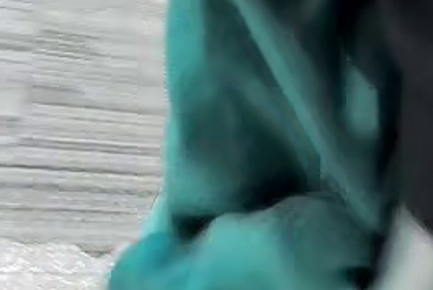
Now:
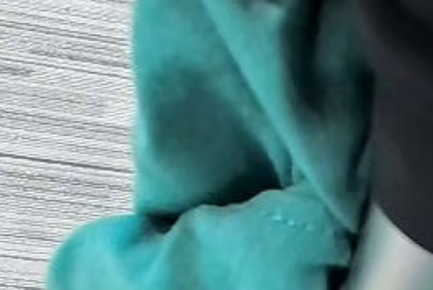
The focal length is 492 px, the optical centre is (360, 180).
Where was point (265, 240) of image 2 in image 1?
moved
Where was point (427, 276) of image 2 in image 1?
moved
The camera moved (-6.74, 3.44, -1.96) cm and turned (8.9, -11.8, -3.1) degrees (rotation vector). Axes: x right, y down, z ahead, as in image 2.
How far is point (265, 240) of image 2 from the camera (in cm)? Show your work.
Match in image 1: it moved, so can't triangulate
Estimated depth ≈ 8.6 cm
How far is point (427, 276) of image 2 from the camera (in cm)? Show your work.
Match in image 1: it moved, so can't triangulate
Estimated depth ≈ 8.3 cm
